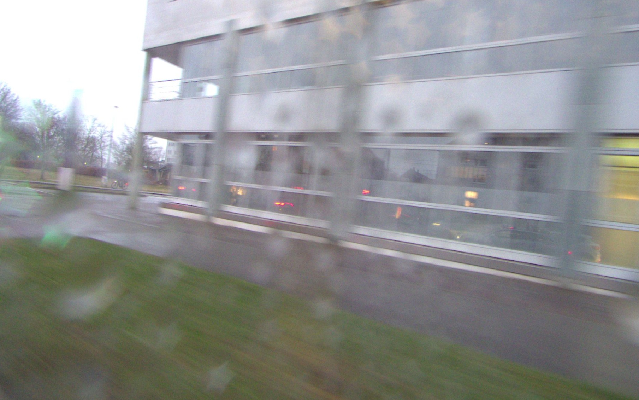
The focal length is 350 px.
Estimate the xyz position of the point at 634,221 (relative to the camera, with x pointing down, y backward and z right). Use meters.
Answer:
(0.41, -6.77, 6.24)

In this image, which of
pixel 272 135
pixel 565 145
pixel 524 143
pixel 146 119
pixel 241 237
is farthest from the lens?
pixel 146 119

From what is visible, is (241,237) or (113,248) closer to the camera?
(113,248)

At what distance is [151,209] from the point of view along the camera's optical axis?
15.2 m

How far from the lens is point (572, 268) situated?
6.90 m

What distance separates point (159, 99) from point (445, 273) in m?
13.4

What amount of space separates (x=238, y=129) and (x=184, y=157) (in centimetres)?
463

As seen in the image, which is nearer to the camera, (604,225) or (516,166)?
(604,225)

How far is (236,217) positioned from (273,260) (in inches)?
228

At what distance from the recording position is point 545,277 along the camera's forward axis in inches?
281

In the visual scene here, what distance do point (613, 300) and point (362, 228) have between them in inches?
221

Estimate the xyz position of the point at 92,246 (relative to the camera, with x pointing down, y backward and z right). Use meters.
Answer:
(0.80, -6.23, -4.01)

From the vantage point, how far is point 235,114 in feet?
41.3

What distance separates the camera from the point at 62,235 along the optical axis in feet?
22.0

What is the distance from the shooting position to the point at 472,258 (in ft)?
26.0

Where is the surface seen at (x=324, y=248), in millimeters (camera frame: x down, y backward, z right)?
(342, -2563, 40)

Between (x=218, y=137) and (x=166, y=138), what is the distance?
5.50 meters

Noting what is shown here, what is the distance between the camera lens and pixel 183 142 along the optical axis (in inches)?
566

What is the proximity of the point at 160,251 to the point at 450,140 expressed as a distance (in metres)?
6.98

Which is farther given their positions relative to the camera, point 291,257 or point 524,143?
point 524,143

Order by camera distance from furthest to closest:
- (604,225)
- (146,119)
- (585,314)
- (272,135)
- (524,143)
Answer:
(146,119)
(272,135)
(524,143)
(604,225)
(585,314)

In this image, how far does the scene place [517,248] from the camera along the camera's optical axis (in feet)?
25.6

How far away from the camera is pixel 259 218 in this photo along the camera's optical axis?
38.7 feet
